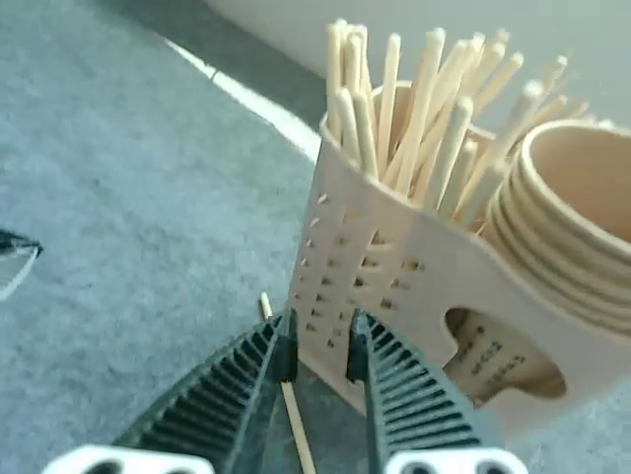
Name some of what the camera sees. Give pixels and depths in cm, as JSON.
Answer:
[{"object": "cups", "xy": [563, 226], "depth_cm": 12.7}]

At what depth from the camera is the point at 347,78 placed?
15.7 centimetres

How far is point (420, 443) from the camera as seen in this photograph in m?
0.080

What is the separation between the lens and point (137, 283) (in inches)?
11.25

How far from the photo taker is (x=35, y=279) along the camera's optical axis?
0.271 m

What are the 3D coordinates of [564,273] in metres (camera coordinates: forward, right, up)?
(0.132, 0.070, -0.010)

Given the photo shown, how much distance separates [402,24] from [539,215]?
0.372 metres

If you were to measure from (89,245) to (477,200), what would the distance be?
0.852 ft

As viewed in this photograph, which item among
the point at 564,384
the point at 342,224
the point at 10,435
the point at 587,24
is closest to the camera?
the point at 564,384

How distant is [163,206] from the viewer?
13.18 inches

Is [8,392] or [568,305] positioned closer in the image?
[568,305]

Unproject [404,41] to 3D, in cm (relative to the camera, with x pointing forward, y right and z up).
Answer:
(45.0, 7.8, 19.7)

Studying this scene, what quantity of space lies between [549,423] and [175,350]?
0.197 m

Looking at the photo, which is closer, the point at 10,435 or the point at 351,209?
the point at 351,209

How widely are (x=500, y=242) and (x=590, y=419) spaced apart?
221 millimetres

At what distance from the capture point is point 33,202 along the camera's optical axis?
12.21 inches

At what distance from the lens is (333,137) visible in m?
0.170

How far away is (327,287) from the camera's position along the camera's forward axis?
221mm
